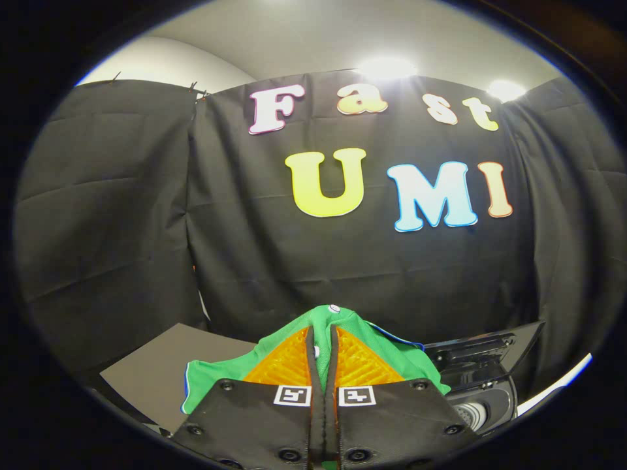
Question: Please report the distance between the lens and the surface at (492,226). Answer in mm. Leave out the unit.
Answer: 717

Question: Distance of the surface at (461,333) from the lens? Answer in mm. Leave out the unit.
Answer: 761

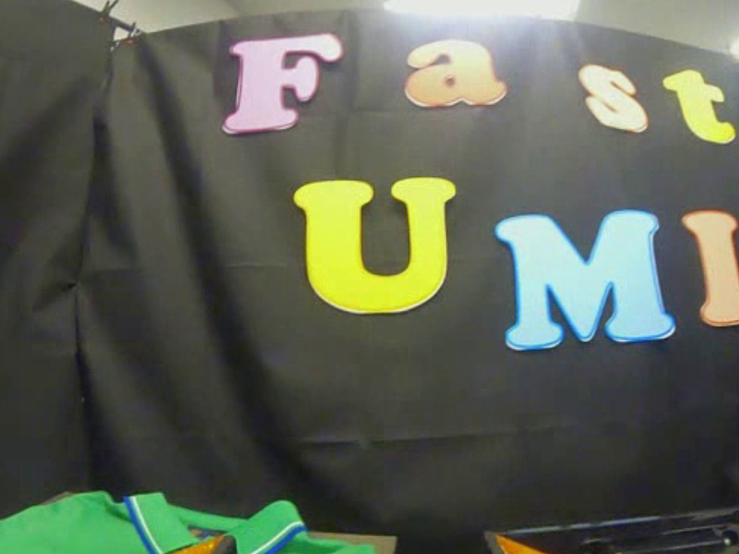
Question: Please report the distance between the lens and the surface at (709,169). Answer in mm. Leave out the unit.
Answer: 1023

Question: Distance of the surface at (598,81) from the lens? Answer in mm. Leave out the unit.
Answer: 1093

